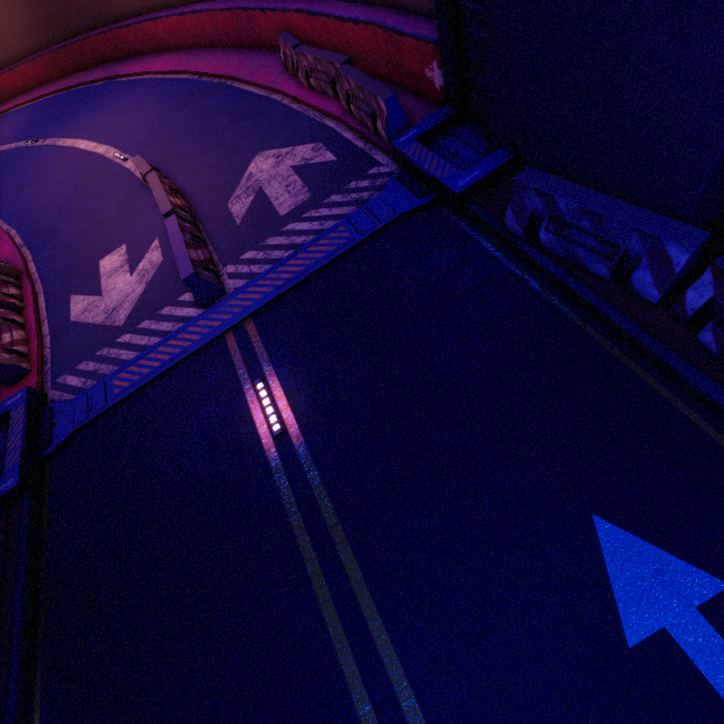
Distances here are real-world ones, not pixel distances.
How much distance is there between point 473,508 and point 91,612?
5985 mm

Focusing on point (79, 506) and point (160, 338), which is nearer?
point (79, 506)

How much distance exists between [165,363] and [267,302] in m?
2.48

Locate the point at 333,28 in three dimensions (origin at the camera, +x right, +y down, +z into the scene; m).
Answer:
(-0.80, -9.27, 10.07)

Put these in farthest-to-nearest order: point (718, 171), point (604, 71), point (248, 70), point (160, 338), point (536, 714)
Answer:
point (248, 70), point (160, 338), point (604, 71), point (718, 171), point (536, 714)

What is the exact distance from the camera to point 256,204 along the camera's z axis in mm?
9273

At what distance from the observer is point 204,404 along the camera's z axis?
22.1ft

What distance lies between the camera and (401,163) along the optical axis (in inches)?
314

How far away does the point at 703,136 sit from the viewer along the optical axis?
384cm

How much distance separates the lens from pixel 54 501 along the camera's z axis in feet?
22.4

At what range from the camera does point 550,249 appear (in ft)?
18.2

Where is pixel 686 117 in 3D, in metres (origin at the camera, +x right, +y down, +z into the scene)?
(3.47, -2.62, 3.87)

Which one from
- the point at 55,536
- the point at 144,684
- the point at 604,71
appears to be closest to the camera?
the point at 604,71

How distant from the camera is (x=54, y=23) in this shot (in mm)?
20375

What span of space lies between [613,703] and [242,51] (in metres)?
20.3

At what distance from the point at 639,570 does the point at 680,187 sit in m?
4.41

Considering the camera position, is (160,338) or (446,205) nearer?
(446,205)

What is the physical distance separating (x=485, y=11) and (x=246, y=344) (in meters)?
6.58

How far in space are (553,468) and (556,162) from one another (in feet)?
15.8

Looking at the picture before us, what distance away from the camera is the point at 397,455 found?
16.8ft

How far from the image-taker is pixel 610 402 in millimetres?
4562

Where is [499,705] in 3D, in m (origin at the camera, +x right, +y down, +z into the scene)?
(1.38, 3.45, 3.64)

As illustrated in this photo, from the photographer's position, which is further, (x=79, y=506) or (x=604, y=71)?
(x=79, y=506)
